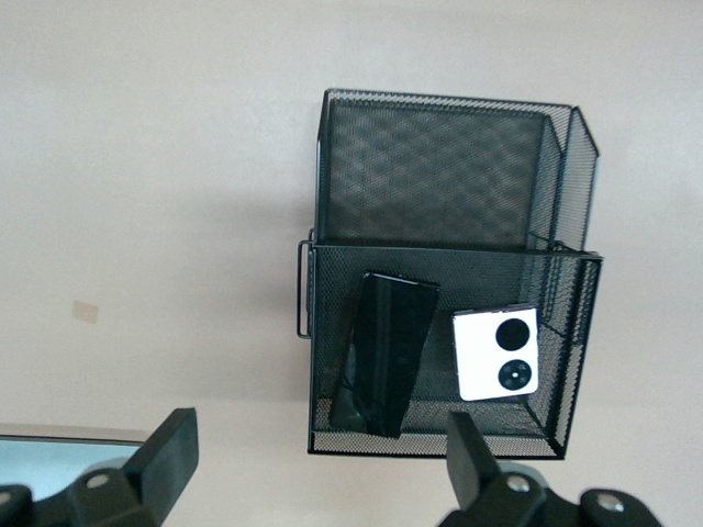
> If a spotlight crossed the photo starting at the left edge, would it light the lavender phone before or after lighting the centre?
After
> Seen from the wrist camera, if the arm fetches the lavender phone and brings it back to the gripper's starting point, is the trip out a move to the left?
No
